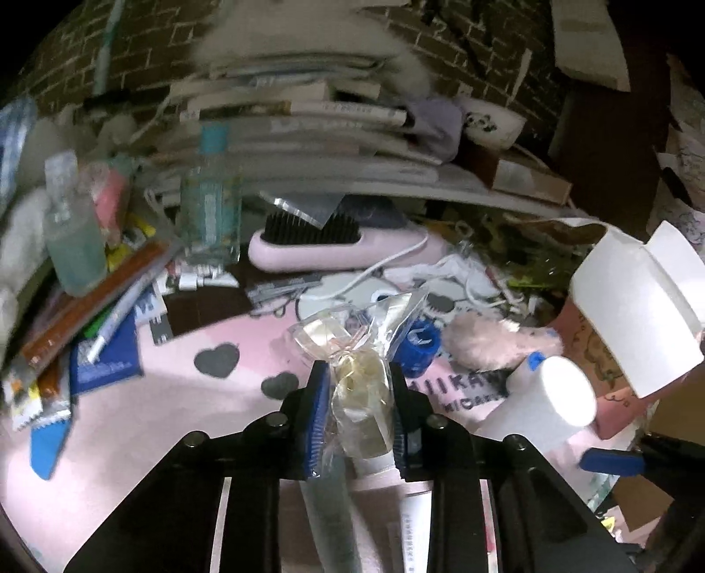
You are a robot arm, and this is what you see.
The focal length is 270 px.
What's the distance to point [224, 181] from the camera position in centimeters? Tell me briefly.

From where the picture was taken, point [224, 181] is about 17.8 centimeters away.

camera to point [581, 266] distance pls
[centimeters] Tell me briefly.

Point [581, 266] appears at a camera distance of 17.2 centimeters.

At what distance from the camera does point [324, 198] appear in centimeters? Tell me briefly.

From where the picture was taken, point [324, 198] is about 21.6 centimeters away.

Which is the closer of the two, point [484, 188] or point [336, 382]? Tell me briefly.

Of point [484, 188] and point [336, 382], the lower depth value goes to point [336, 382].

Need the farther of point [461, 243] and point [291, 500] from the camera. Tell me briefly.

Depth comparison of point [461, 243] and point [291, 500]: the farther is point [461, 243].

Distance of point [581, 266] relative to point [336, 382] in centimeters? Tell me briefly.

Point [581, 266] lies at a distance from point [336, 382] of about 22.4 centimeters.

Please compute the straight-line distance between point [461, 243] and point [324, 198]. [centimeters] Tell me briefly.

The vector from point [461, 243] to point [324, 198] has a length of 17.9 centimeters.

